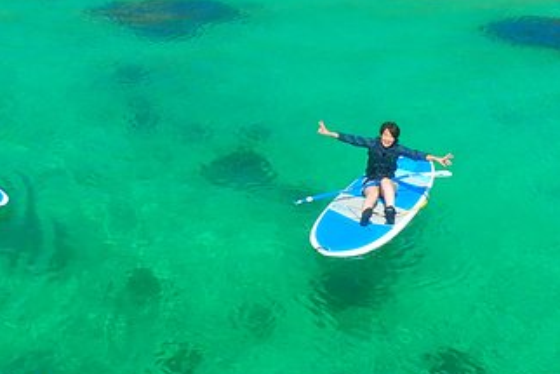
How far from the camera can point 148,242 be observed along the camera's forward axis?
11.3 meters

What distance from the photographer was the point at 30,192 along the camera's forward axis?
1230 centimetres

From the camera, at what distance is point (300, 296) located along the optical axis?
34.4ft

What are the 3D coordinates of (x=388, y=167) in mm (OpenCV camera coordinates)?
(1706, -327, 12072)

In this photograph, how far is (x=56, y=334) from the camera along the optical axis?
9.25 meters

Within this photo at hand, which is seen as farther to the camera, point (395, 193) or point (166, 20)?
point (166, 20)

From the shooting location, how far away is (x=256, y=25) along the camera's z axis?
72.0 feet

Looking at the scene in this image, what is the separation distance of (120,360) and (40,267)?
231 cm

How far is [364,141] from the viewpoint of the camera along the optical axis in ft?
40.7

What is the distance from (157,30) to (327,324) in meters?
13.1

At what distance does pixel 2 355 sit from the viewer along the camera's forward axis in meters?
8.78

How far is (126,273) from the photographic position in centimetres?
1054

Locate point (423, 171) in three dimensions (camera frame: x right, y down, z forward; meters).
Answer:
(2.48, -0.30, 13.33)

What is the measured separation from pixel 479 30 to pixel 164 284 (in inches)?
617

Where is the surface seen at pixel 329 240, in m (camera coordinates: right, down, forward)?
(0.69, 0.77, 11.02)

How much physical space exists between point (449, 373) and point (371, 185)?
3461mm

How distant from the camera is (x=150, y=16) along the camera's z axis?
2177 centimetres

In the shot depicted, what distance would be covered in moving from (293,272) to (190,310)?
175 centimetres

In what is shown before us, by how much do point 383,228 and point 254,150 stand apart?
3999 mm
